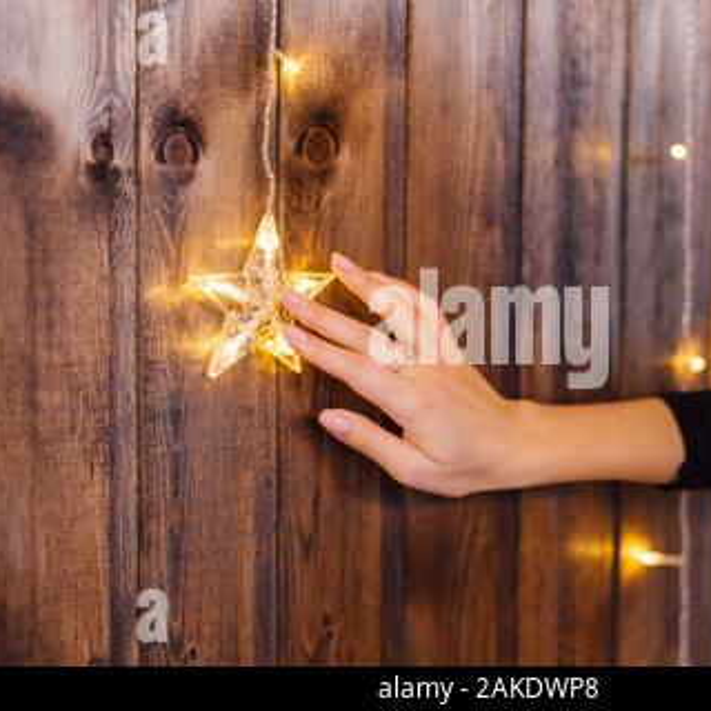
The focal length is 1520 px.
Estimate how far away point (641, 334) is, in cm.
119.8
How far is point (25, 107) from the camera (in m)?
1.046
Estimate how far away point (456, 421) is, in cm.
105.4
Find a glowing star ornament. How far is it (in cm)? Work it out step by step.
Location: (256, 303)
Endpoints: (216, 376), (276, 225)
Apparent size = √((276 - 216)² + (376 - 225)²) = 162 px
Real size ≈ 11.3 cm
Depth = focal length · real size / apparent size = 1520 · 11.3 / 162 = 106.0 cm
